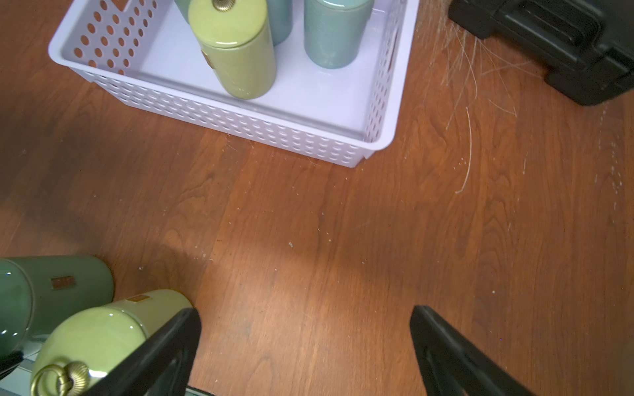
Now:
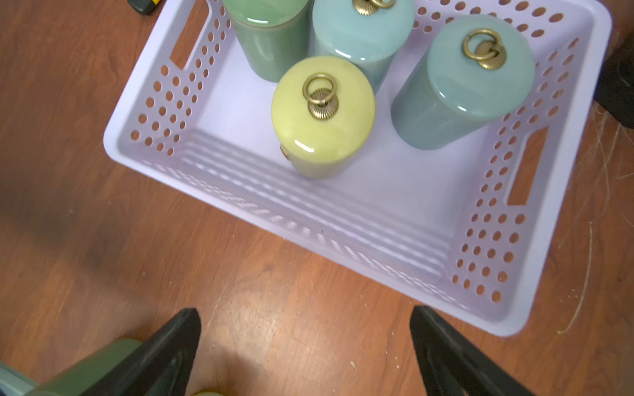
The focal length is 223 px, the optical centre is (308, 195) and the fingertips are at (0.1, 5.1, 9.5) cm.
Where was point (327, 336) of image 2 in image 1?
[266, 224]
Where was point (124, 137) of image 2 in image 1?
[68, 49]
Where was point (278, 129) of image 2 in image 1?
[197, 32]
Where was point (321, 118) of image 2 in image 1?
[224, 10]
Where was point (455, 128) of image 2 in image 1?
[348, 28]
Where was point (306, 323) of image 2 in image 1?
[247, 216]
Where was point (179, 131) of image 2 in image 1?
[123, 67]
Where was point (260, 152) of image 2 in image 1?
[198, 84]
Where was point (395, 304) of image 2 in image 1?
[322, 190]
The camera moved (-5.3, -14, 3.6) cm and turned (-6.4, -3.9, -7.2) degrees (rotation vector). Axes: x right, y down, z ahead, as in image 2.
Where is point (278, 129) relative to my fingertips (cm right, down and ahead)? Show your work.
Same point in image 1: (197, 32)
Lens distortion: small
With the camera's turn undone = (197, 32) rotated by (6.4, 3.9, 7.2) degrees = (230, -17)
Disparity in y = -17 − 129 = -146 px
Pixels from centre = -17 − 195 = -212 px
Depth = (focal length × move down − pixels from centre × move ahead) ÷ disparity = (223 × (-14) − (-212) × 3.6) ÷ (-146) = (-3122 − (-763.2)) ÷ (-146) = -2358.8 ÷ (-146) = 16.2 cm
Right of the camera ≈ -2.1 cm
Down from the camera ≈ -4.5 cm
From the fingertips = (right, down, depth) − fingertips = (-2.1, -4.5, 16.2) − (0.1, 5.1, 9.5) = (-2.2, -9.6, 6.7) cm
Is that point where the fingertips would close? no
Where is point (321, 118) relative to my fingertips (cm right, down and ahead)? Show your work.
Same point in image 1: (224, 10)
Lens distortion: small, but non-square pixels can throw off triangulation
Depth ≈ 15.7 cm
Right of the camera ≈ 1.0 cm
Down from the camera ≈ -5.0 cm
From the fingertips = (right, down, depth) − fingertips = (1.0, -5.0, 15.7) − (0.1, 5.1, 9.5) = (0.9, -10.1, 6.2) cm
Is that point where the fingertips would close? no
